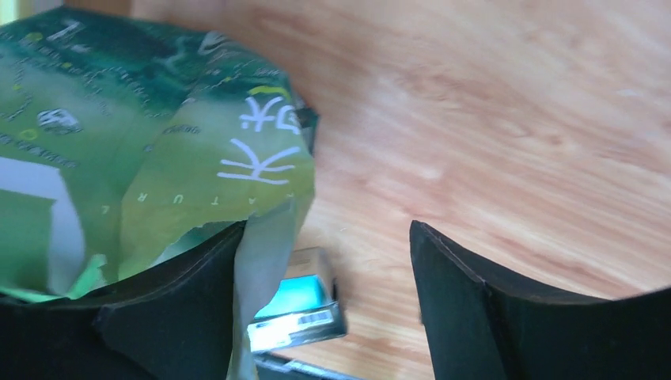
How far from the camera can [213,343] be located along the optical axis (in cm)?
10.1

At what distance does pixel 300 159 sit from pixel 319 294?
0.204 m

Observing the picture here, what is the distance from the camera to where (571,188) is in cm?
33.2

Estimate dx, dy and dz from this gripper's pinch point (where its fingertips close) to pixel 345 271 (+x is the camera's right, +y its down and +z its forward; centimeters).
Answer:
(1.5, 7.5, 22.7)

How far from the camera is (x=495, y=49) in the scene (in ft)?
0.919

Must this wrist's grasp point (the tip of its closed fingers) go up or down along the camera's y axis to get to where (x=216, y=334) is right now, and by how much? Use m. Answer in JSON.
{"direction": "down", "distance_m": 0.027}

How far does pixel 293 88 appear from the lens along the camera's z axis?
0.295m

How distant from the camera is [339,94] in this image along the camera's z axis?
11.69 inches

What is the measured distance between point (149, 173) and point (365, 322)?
0.336 m

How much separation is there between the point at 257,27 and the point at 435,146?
18.6cm

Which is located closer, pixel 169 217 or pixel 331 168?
pixel 169 217

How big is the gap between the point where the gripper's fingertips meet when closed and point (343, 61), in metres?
0.185

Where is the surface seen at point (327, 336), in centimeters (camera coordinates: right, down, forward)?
(-0.5, 15.9, 36.2)

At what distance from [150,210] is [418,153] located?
0.795 feet

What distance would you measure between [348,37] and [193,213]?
0.671 ft

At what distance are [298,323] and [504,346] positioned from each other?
0.315 m

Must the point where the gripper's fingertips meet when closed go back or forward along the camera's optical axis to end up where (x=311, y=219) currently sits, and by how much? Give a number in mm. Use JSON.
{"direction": "forward", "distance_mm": 200}

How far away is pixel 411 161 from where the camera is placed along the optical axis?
0.322m

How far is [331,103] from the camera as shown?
30.0 centimetres

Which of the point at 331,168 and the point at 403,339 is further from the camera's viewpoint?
the point at 403,339

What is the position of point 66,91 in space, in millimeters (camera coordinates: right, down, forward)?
(-113, -41, 143)

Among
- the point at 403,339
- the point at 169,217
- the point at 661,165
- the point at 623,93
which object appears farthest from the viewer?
the point at 403,339

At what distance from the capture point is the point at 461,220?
348 mm

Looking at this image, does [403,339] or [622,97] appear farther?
[403,339]

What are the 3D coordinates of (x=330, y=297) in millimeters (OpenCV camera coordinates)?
(-2, 108, 335)

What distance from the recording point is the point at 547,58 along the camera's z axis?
282mm

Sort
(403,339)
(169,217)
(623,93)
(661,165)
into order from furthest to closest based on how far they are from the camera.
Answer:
(403,339), (661,165), (623,93), (169,217)
